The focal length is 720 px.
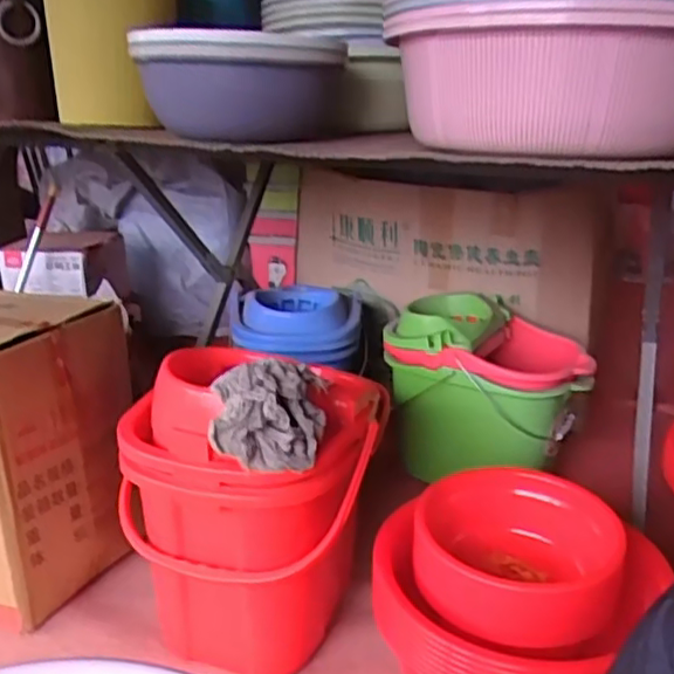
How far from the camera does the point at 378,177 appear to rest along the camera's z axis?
138.0 centimetres

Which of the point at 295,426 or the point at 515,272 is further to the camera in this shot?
the point at 515,272

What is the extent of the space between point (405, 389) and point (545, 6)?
30.24 inches

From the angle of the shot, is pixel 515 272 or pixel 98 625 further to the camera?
pixel 515 272

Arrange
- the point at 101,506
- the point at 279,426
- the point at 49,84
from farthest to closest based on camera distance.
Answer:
1. the point at 49,84
2. the point at 101,506
3. the point at 279,426

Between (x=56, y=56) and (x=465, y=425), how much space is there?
91.0 centimetres

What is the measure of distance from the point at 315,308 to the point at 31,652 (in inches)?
28.98

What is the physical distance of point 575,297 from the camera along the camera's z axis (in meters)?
1.447

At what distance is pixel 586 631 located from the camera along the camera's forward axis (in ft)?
2.564

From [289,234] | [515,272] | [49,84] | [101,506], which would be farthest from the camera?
[289,234]

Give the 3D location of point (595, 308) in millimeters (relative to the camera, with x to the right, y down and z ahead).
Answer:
(537, -60, 1503)

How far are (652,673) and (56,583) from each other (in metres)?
0.835

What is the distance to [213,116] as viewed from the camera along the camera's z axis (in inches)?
41.49

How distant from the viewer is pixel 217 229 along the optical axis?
200.1 centimetres

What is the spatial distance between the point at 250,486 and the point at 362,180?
2.635 feet

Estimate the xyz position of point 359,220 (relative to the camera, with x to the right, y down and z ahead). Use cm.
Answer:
(4.7, -24.0, 148.9)

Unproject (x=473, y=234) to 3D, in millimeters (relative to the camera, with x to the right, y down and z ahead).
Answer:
(263, -198, 1392)

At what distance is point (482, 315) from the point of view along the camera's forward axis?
1.370m

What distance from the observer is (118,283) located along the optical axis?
184.9 cm

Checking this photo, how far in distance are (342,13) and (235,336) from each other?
591 millimetres

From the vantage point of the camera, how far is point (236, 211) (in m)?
2.057

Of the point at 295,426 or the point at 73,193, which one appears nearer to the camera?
the point at 295,426

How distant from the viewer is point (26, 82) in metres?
1.225
